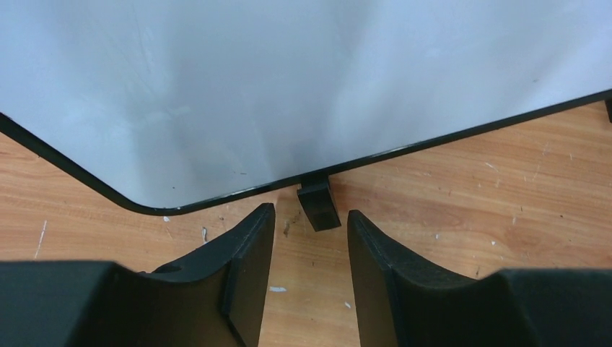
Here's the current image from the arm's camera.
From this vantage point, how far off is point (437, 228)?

About 16.1 centimeters.

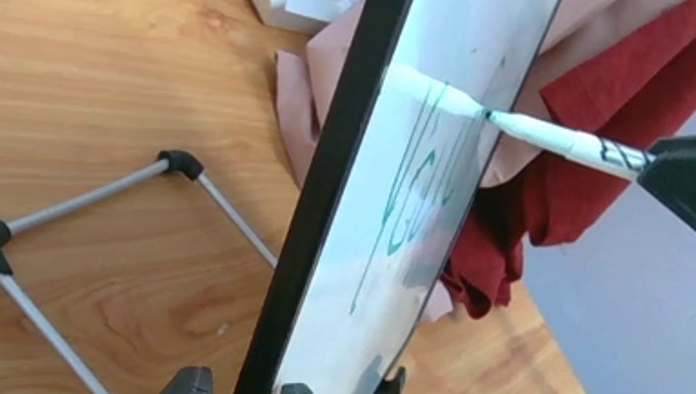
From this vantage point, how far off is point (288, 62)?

About 54.9 centimeters.

